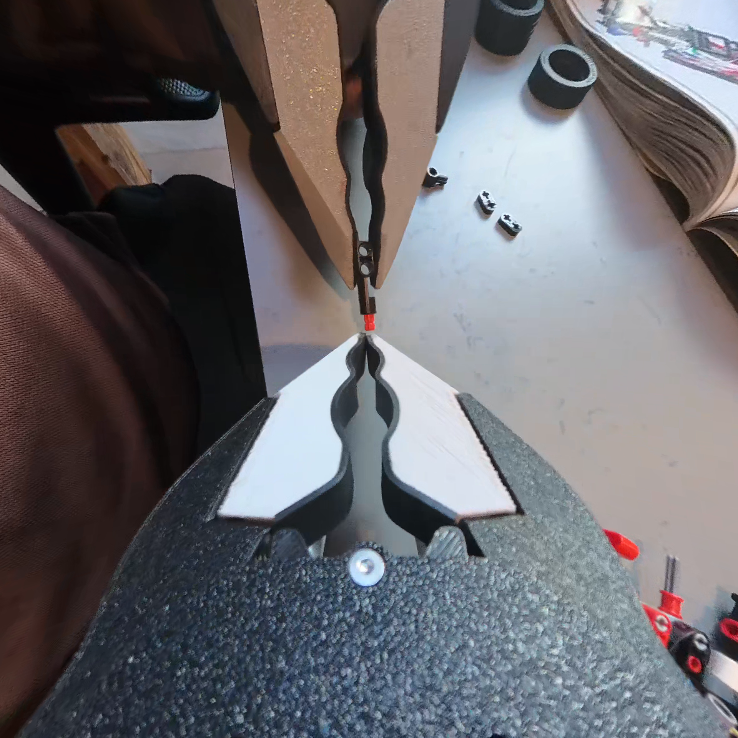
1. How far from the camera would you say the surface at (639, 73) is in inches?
8.2 inches.
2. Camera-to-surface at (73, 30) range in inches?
7.2 inches.
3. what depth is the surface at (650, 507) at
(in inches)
6.2 inches.
